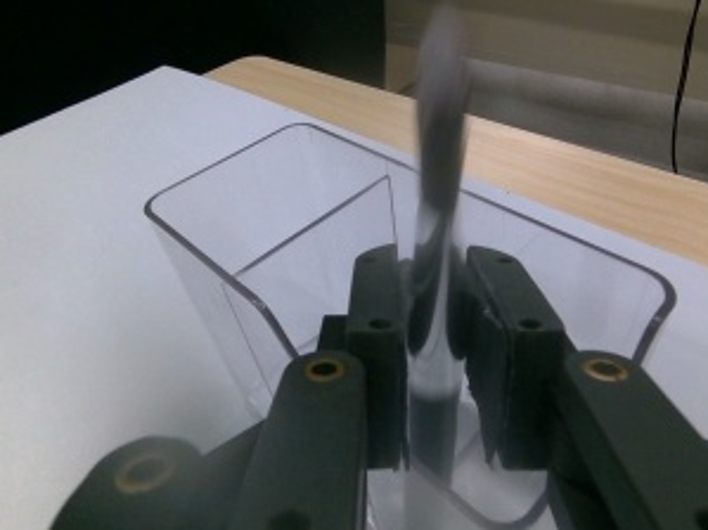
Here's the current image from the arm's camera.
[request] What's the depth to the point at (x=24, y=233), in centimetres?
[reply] 33.2 cm
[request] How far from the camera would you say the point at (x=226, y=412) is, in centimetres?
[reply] 21.4 cm
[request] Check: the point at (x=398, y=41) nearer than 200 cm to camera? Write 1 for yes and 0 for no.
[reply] 1
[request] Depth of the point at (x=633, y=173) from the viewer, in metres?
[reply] 0.327 m
